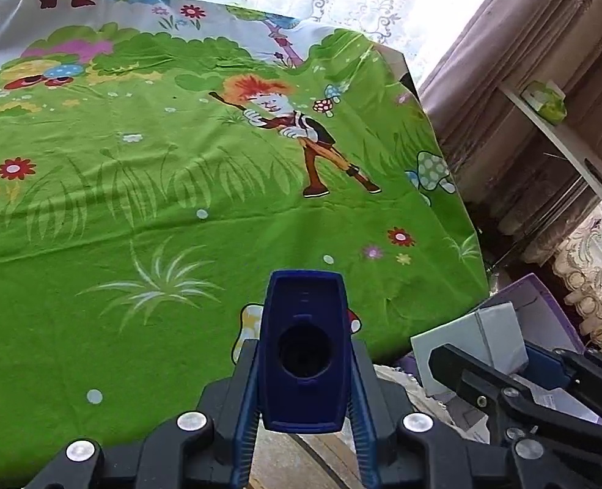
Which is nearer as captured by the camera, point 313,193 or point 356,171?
point 313,193

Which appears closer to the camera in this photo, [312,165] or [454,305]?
[454,305]

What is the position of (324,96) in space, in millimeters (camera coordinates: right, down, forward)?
(36, -227, 546)

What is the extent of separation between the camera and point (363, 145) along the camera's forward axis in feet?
1.623

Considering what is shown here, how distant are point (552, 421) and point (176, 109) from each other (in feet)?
1.477

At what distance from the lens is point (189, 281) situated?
276 mm

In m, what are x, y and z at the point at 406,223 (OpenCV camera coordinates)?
(0.124, -0.025, 0.431)

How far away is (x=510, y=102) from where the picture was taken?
3.534 ft

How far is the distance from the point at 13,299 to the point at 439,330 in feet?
0.888

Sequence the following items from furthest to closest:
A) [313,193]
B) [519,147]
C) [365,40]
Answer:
[519,147] > [365,40] > [313,193]

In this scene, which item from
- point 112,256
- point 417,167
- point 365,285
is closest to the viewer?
point 112,256

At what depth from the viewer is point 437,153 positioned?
0.472m

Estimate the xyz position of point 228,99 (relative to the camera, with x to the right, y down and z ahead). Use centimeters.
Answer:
(-9.6, -19.1, 46.6)

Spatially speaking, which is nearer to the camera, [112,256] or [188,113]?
[112,256]

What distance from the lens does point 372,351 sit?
0.986 feet

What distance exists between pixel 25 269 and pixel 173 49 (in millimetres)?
414

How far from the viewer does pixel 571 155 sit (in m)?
0.789

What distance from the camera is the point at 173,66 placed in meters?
0.473

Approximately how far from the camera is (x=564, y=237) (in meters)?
1.453

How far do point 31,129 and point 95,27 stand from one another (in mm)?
264

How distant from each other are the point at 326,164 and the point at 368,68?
0.646 ft

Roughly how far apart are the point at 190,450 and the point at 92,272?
22.2cm

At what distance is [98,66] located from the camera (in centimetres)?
41.7
